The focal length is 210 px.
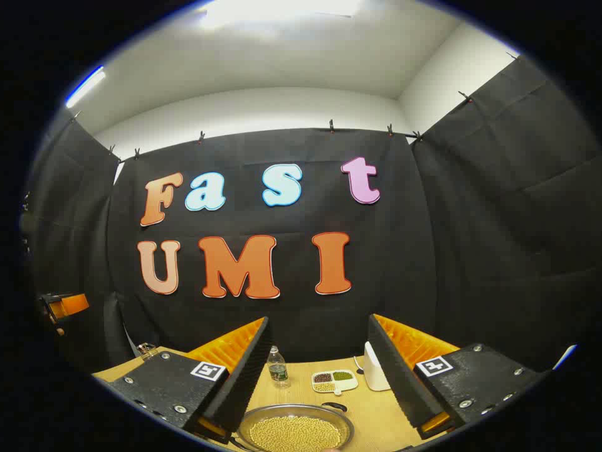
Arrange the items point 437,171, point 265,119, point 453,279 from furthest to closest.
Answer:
point 265,119, point 437,171, point 453,279

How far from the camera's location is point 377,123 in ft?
5.041

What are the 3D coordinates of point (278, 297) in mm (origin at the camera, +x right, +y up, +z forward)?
(-99, -333, 783)

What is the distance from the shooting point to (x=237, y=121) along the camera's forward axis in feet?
4.280

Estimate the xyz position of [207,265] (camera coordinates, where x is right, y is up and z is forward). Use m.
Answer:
(-0.415, -0.194, 0.801)

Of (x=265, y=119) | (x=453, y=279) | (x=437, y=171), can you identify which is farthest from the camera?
(x=265, y=119)

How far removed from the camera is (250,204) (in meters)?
0.878

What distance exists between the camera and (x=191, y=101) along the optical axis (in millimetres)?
1282

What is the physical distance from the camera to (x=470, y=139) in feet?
2.059

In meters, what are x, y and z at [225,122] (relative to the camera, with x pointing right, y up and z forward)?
(-0.603, 0.910, 1.285)

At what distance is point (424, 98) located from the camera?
1330 mm

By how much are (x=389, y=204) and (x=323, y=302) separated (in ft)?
1.979

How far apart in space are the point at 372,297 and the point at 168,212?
1049mm

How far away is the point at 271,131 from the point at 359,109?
43.75 inches

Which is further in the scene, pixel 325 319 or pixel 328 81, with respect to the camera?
pixel 328 81

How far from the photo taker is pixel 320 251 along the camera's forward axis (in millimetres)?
829

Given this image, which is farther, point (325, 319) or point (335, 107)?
point (335, 107)

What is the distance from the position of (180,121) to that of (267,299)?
1649 millimetres

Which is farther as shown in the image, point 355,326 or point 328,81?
point 328,81

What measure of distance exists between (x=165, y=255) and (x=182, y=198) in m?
0.321

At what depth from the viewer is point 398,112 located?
1.629m

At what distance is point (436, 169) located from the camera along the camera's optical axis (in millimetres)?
878

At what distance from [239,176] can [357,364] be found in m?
1.057
